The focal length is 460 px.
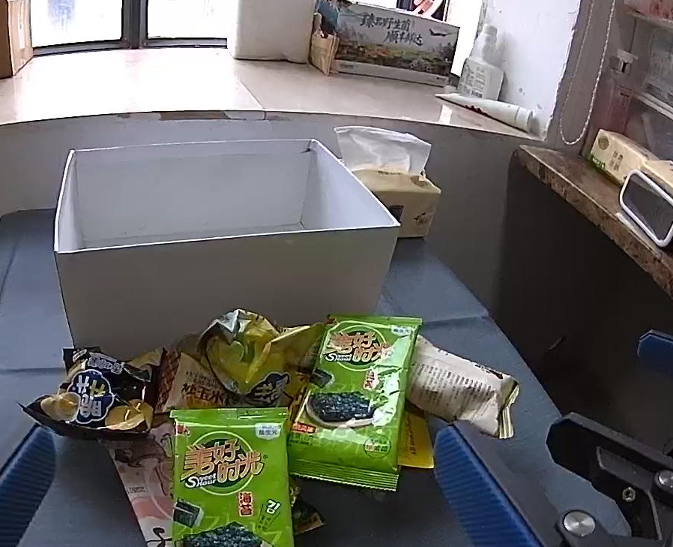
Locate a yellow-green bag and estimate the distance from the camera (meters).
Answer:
[248,350], 0.310 meters

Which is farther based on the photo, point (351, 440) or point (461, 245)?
point (461, 245)

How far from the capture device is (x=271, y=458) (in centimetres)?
26.8

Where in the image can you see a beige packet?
(459,386)

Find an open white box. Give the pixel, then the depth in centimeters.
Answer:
[219, 260], 34.4 centimeters

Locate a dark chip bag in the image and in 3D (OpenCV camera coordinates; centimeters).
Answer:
(100,395), at (-16.2, 8.5, 28.1)

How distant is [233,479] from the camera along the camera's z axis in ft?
0.833

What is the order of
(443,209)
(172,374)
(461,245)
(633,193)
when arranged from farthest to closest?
(461,245), (443,209), (633,193), (172,374)

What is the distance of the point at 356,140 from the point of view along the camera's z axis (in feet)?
1.893

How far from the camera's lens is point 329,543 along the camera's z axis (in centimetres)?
27.8

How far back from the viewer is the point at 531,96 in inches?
32.05

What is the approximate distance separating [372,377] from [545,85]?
738 millimetres

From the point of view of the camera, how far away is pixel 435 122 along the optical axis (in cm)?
70.8

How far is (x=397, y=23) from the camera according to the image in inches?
34.37

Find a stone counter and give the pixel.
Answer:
(653, 252)

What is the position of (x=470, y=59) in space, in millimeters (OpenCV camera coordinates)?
(302, -451, 885)

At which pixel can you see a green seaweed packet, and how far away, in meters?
[234, 514], 0.237 meters

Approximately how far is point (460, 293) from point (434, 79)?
0.643 meters

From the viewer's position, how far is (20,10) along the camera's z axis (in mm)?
656

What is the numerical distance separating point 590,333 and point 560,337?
145 millimetres

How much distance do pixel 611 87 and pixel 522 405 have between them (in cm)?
67.6

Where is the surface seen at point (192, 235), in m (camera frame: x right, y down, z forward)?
(-0.172, -0.047, 0.531)

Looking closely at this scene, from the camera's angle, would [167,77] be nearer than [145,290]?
No
